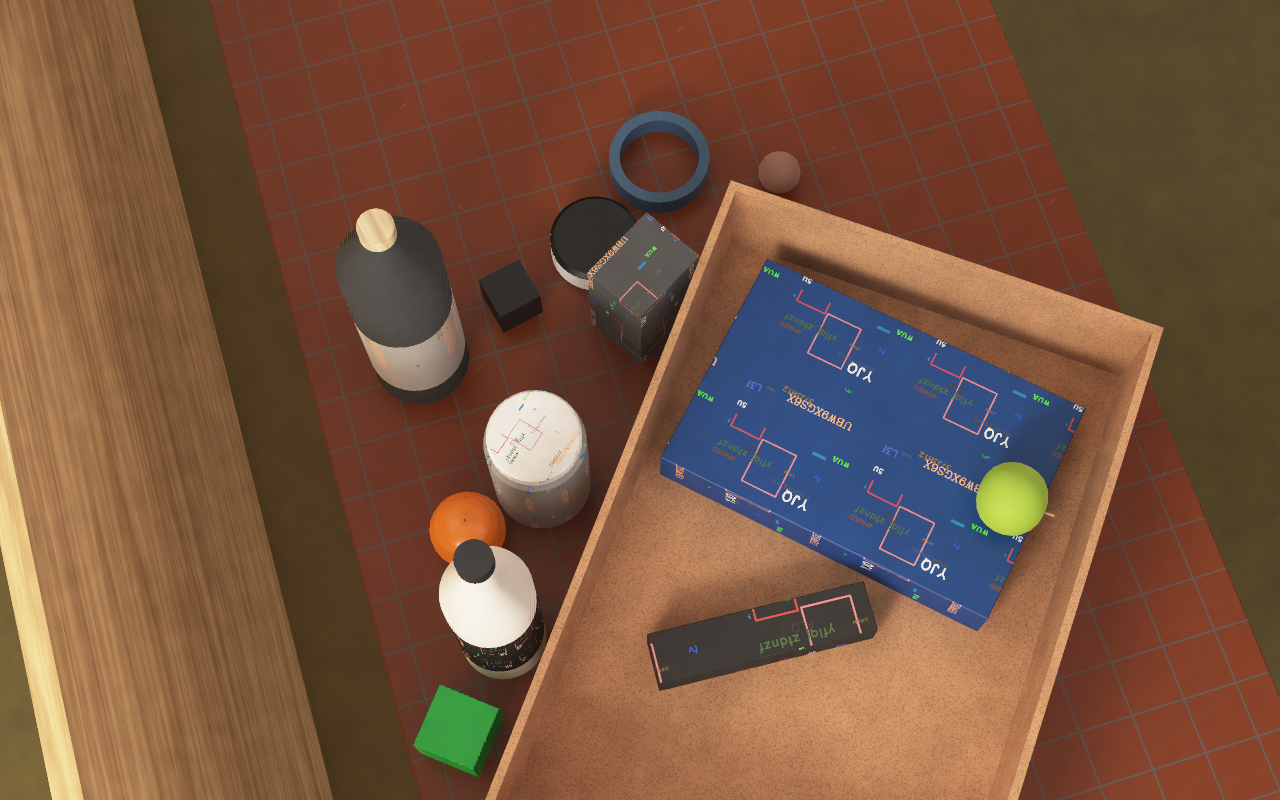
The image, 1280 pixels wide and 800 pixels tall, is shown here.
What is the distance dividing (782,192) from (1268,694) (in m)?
0.634

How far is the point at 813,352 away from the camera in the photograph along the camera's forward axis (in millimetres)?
1671

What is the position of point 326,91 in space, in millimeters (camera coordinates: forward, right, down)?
(1821, -308, -303)

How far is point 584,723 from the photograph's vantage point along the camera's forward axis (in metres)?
1.624

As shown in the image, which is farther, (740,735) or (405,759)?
(405,759)

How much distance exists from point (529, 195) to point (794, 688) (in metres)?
0.534

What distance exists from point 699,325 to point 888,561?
0.294 meters

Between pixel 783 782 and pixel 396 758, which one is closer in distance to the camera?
pixel 783 782

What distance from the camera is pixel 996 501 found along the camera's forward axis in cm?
157.0

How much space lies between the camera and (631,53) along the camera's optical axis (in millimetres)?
1833

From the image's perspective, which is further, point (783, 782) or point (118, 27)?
point (118, 27)

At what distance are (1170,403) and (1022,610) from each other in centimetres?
107.0

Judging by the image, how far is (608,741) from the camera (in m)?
1.619

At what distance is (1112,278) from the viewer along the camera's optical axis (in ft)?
8.807

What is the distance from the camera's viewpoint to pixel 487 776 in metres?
1.613

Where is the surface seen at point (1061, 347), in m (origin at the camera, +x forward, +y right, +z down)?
(1.711, 0.389, -0.048)

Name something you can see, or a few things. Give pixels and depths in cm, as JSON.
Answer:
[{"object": "box", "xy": [865, 441], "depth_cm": 164.5}, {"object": "jar", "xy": [538, 458], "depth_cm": 154.6}]

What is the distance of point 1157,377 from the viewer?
8.650 ft
